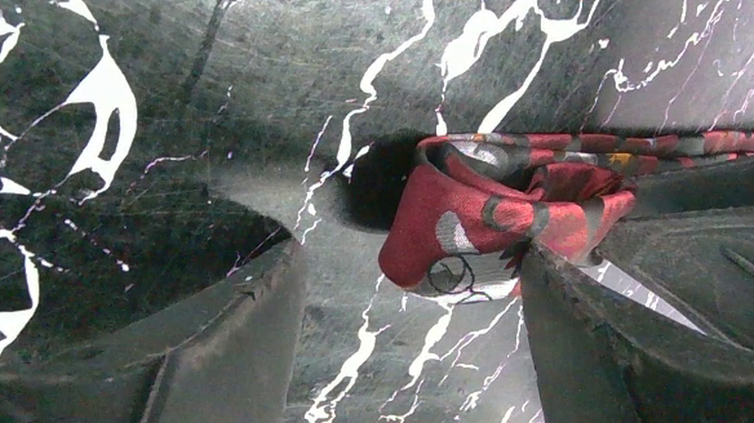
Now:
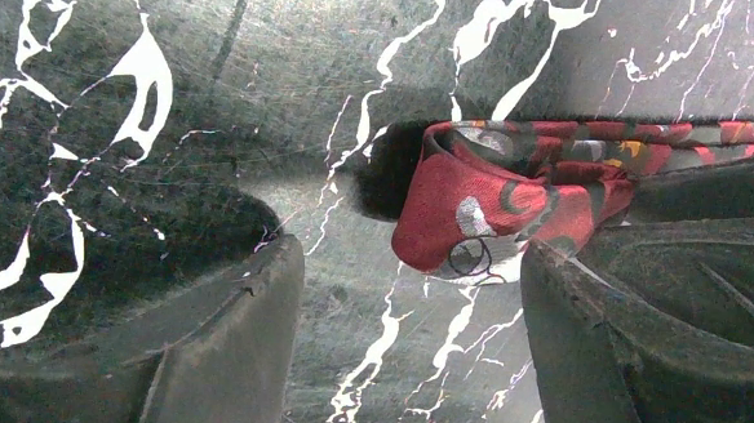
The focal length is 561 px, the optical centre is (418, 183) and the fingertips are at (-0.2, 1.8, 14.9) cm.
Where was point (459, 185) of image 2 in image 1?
[447, 201]
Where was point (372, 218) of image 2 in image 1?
[351, 238]
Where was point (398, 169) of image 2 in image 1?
[379, 189]
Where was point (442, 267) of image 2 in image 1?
[421, 284]
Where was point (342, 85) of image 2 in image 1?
[323, 105]
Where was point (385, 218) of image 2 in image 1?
[364, 238]
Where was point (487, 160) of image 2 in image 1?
[481, 174]
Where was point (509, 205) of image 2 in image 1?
[492, 223]
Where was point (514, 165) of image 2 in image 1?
[507, 179]
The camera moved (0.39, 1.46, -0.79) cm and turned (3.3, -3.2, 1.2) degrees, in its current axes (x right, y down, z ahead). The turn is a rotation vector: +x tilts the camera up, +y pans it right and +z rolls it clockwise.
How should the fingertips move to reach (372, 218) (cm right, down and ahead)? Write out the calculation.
Same point in image 1: (351, 238)
Lens distortion: small
Without the rotation = (351, 238) rotated by (-3.3, 3.2, -1.2) degrees = (384, 272)
Parallax in y = 272 - 218 = 54 px
Pixels from centre = 272 - 183 = 89 px
Depth = (focal length * move down - pixels from centre * move ahead) / parallax = (561 * 1.46 - 89 * (-0.79)) / 54 = (819.06 - (-70.31)) / 54 = 889.37 / 54 = 16.5 cm
Right of the camera = (x - centre x) * depth / focal length = (372 - 418) * 16.5 / 561 = -1.4 cm
Down from the camera = (y - centre y) * depth / focal length = (218 - 183) * 16.5 / 561 = 1.0 cm
Offset = (right, down, depth) - fingertips = (-1.4, 1.0, 16.5) - (-0.2, 1.8, 14.9) = (-1.2, -0.8, 1.6) cm
Is that point where the fingertips would close? no
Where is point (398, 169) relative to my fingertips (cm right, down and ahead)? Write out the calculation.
Same point in image 1: (379, 189)
Lens distortion: small
Without the rotation = (379, 189) rotated by (-3.3, 3.2, -1.2) degrees = (411, 222)
Parallax in y = 222 - 169 = 53 px
Pixels from centre = 222 - 183 = 39 px
Depth = (focal length * move down - pixels from centre * move ahead) / parallax = (561 * 1.46 - 39 * (-0.79)) / 53 = (819.06 - (-30.81)) / 53 = 849.87 / 53 = 16.0 cm
Right of the camera = (x - centre x) * depth / focal length = (398 - 418) * 16.0 / 561 = -0.6 cm
Down from the camera = (y - centre y) * depth / focal length = (169 - 183) * 16.0 / 561 = -0.4 cm
Offset = (right, down, depth) - fingertips = (-0.6, -0.4, 16.0) - (-0.2, 1.8, 14.9) = (-0.4, -2.2, 1.1) cm
Is that point where the fingertips would close? no
